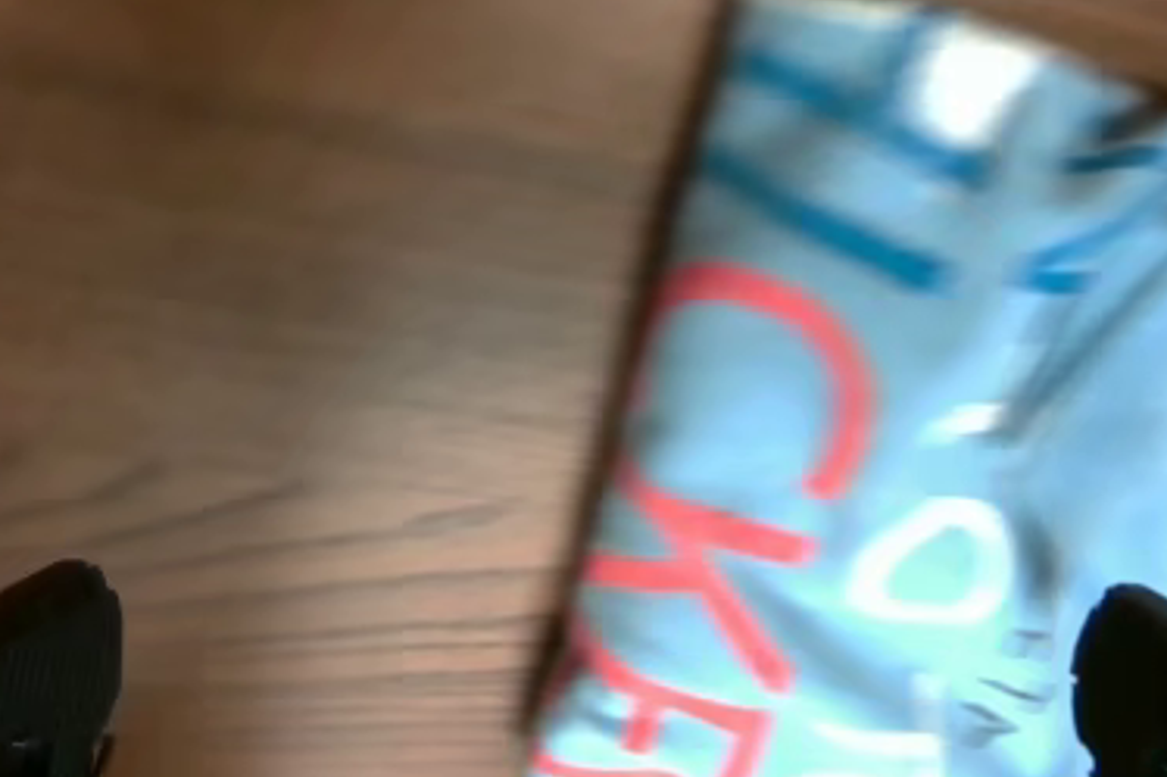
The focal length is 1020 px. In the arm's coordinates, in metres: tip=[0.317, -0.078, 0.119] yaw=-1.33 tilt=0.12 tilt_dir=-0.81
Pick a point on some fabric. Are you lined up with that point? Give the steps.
Fabric: at (1049, 335)
Spot straight below the gripper: (540, 186)
Error right in the image ~ 0.095 m
Error up in the image ~ -0.018 m
Image right, in the arm's axes = (cos(yaw), sin(yaw)) = (cos(-1.33), sin(-1.33)) = (0.238, -0.971)
Image up, in the arm's axes = (-sin(yaw), cos(yaw)) = (0.971, 0.238)
Move = error right * image right + error up * image up = 0.095 * (0.238, -0.971) + (-0.018) * (0.971, 0.238) = (0.005, -0.097) m
Target = tip + move = (0.317, -0.078) + (0.005, -0.097) = (0.322, -0.175) m
Length of the move = sqrt(0.005**2 + (-0.097)**2) = 0.097 m
Lined up (within 0.02 m)? 0.097 >= 0.02, so no
